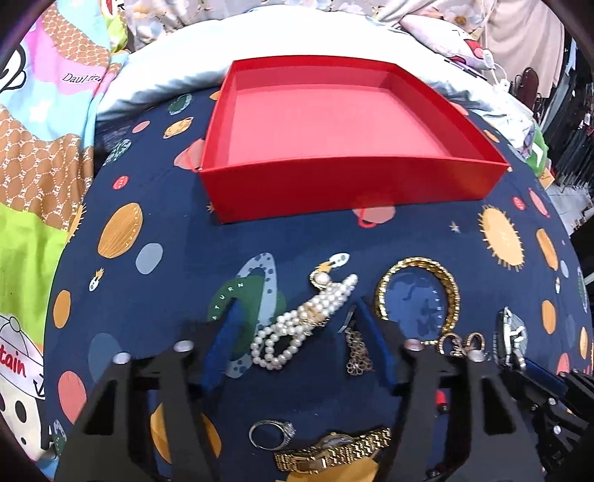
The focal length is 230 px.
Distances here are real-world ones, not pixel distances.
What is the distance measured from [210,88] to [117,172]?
0.194 m

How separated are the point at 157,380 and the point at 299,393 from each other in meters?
0.071

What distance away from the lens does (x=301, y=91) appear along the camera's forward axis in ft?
0.833

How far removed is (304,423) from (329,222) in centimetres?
12.3

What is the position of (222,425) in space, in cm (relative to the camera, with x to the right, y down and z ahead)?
(-4.0, 9.7, 8.7)

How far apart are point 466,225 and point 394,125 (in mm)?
139

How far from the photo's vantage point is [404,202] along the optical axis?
156 millimetres

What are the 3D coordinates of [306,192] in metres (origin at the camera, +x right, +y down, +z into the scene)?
(0.006, -0.029, 0.132)

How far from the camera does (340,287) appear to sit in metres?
0.113

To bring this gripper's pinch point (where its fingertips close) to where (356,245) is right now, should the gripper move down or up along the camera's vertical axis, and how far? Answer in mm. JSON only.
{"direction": "up", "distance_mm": 32}

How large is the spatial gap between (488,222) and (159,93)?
44.6 cm

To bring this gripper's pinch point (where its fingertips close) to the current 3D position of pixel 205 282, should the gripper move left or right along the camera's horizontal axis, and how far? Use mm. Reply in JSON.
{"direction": "left", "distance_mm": 55}

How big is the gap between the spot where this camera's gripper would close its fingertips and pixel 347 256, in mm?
40

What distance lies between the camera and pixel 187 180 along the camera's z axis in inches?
6.74

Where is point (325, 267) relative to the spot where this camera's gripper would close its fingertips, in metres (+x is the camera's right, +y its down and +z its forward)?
(0.017, -0.019, 0.003)

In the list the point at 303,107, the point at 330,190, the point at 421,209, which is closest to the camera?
the point at 330,190

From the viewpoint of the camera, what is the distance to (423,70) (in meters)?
0.297

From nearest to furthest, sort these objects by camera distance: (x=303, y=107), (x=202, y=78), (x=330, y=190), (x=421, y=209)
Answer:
(x=330, y=190) < (x=421, y=209) < (x=303, y=107) < (x=202, y=78)

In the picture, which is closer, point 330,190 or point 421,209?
point 330,190

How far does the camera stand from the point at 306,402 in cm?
9.6

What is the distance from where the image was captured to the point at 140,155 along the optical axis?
198 mm

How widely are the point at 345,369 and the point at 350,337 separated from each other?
18 mm

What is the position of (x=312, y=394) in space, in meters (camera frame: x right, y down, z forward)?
(0.008, 0.079, 0.099)

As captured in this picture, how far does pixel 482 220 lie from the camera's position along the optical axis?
15.5cm

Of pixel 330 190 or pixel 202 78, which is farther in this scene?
pixel 202 78

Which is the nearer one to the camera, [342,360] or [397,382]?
[397,382]

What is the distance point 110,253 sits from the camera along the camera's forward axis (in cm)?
13.6
